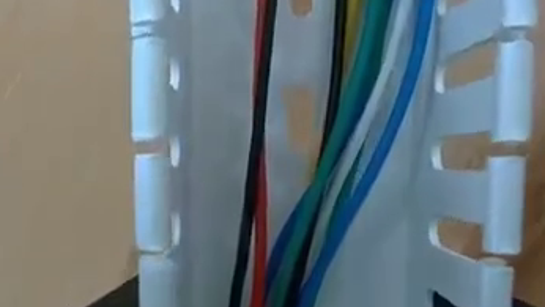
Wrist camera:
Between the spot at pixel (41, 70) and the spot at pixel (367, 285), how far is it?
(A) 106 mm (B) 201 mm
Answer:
(A)
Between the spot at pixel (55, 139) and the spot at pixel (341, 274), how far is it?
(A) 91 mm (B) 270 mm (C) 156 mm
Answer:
(A)
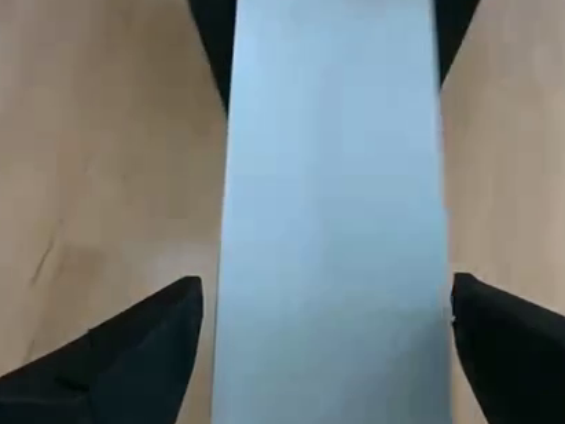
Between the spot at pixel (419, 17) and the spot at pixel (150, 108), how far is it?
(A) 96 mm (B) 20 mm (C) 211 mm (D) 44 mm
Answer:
(A)
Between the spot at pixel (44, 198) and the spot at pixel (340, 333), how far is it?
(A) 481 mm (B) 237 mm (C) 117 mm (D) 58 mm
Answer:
(C)
